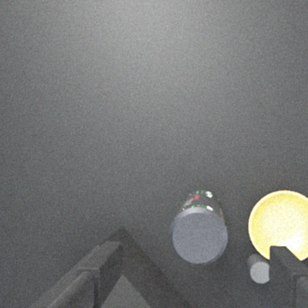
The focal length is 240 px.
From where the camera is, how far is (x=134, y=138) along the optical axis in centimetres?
36.7

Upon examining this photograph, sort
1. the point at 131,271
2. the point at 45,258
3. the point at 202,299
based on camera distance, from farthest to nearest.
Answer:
the point at 45,258
the point at 202,299
the point at 131,271

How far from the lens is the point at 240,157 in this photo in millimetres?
331

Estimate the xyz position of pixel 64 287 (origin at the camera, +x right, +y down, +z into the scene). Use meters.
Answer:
(-0.098, 0.151, 0.299)

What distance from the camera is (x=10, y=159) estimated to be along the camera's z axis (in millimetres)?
409

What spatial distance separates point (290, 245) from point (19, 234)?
39.2 centimetres

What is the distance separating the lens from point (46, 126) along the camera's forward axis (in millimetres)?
398

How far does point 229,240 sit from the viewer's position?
1.092 feet

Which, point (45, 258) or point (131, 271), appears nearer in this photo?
point (131, 271)

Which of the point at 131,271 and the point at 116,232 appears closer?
the point at 131,271

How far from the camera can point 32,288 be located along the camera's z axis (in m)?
0.397

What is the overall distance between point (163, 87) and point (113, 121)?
89 millimetres

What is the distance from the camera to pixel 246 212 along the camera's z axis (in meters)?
0.328

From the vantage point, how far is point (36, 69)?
40.3cm

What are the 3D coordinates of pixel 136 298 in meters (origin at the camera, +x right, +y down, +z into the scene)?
(-0.018, 0.161, 0.280)

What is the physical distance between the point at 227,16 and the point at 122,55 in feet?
0.533

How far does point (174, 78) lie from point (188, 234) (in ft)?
0.755
